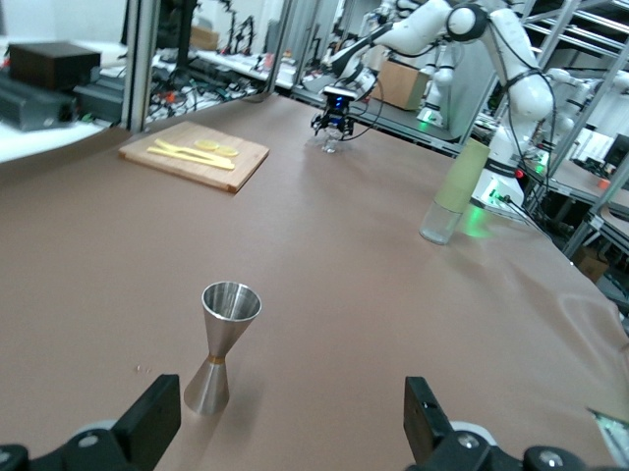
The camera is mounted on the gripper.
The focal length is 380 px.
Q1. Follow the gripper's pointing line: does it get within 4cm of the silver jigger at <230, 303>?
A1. no

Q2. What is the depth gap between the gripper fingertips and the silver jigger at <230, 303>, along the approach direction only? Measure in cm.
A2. 15.6

